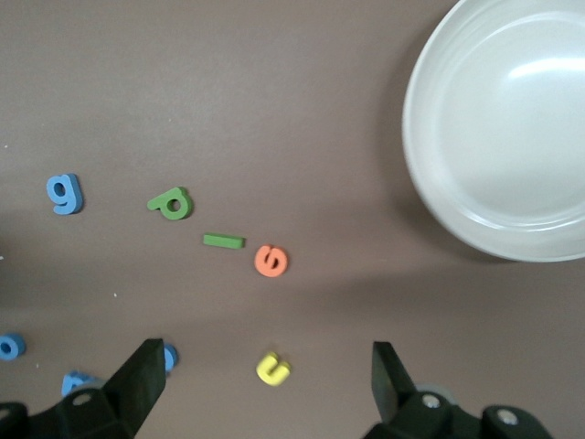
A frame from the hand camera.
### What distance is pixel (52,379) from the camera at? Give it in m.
about 0.342 m

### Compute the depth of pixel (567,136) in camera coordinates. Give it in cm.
about 24.8 cm

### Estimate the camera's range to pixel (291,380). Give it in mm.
about 316 mm

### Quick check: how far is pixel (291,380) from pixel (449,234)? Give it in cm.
about 18.6 cm

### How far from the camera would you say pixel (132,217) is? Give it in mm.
about 301 mm

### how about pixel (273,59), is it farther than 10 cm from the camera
yes

